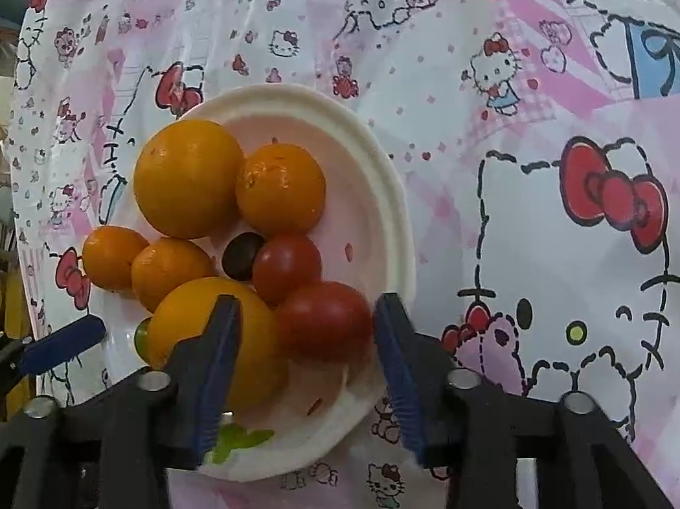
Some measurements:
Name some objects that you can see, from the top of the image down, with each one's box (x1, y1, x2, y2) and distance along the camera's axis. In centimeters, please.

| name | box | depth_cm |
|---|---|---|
| white plate | [101, 84, 416, 481] | 17.0 |
| orange fruit | [132, 120, 244, 239] | 18.1 |
| orange fruit | [236, 143, 326, 237] | 17.1 |
| orange fruit | [82, 225, 149, 292] | 19.7 |
| small dark fruit | [221, 232, 265, 282] | 19.3 |
| red tomato | [252, 235, 322, 305] | 16.6 |
| orange fruit | [130, 237, 215, 312] | 18.5 |
| orange fruit | [135, 277, 287, 411] | 15.0 |

